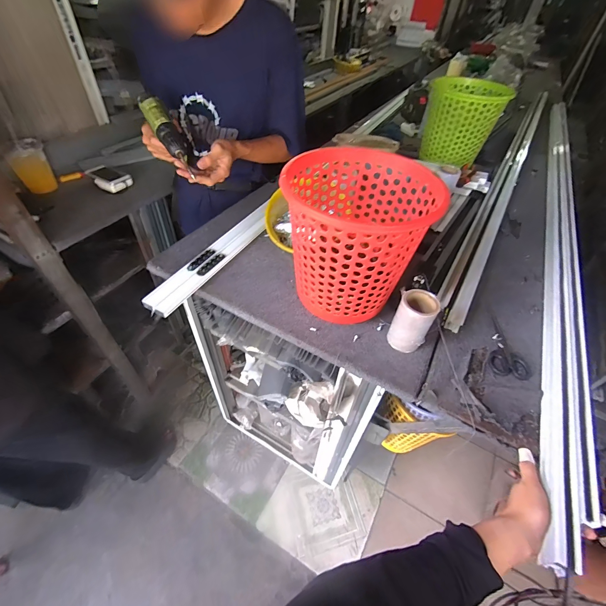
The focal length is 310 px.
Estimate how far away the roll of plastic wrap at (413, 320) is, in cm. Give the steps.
Edge pixels: (424, 290), (402, 352)
True size ≈ 11.7 cm
Apparent size = √((424 - 402)² + (352 - 290)²) = 66 px
Depth = focal length × true size / apparent size = 310 × 11.7 / 66 = 55.0 cm
